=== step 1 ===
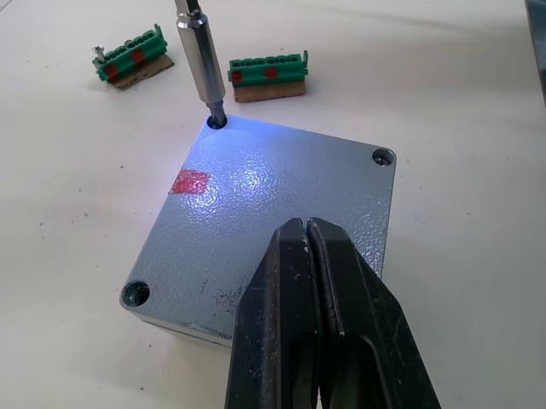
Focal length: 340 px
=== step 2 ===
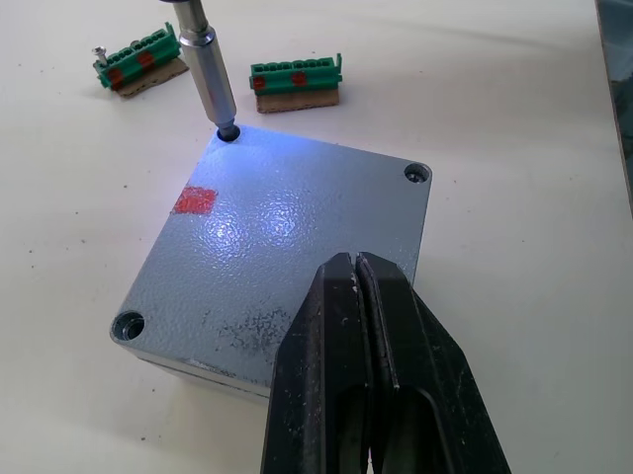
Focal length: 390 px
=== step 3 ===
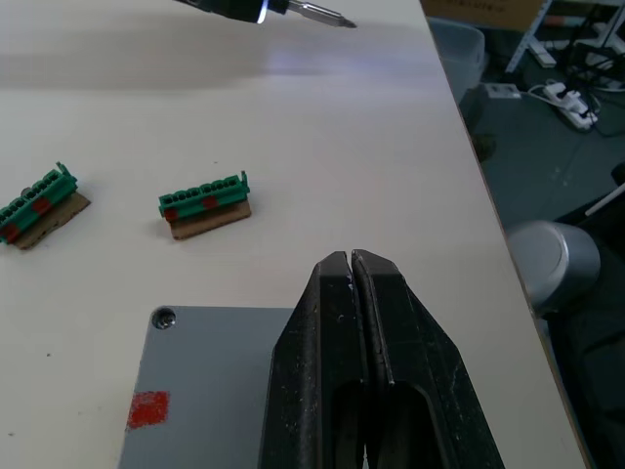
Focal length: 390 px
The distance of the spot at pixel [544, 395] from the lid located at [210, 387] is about 0.158 m.
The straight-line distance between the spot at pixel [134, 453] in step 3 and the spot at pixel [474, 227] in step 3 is 0.206 m.
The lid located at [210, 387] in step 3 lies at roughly 0.118 m from the camera.
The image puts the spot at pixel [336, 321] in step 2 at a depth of 0.068 m.
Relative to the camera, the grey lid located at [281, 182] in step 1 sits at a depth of 0.115 m.
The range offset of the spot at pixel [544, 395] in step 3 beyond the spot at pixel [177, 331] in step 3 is 0.054 m.
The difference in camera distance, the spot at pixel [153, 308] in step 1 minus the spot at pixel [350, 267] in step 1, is 0.024 m.
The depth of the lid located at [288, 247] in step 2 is 0.109 m.
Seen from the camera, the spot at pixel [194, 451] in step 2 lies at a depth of 0.134 m.
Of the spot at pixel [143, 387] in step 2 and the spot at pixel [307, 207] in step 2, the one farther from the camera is the spot at pixel [143, 387] in step 2.
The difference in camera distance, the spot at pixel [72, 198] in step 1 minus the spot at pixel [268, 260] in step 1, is 0.097 m.
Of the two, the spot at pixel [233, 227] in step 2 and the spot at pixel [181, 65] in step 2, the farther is the spot at pixel [181, 65] in step 2.
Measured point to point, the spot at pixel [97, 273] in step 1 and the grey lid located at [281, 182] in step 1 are 0.104 m apart.
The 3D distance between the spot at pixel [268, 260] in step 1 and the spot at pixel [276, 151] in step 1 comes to 0.055 m.
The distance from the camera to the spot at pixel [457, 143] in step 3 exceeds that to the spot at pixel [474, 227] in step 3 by 0.041 m.
